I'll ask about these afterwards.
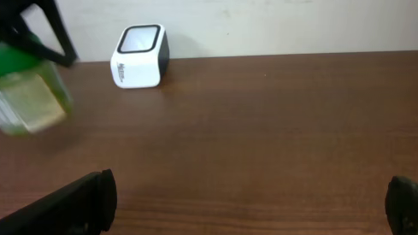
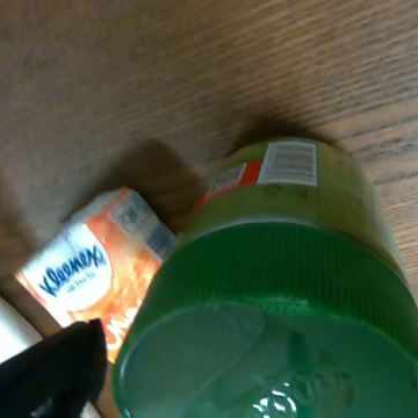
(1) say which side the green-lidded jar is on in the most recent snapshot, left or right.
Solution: Right
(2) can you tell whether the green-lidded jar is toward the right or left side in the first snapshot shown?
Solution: Left
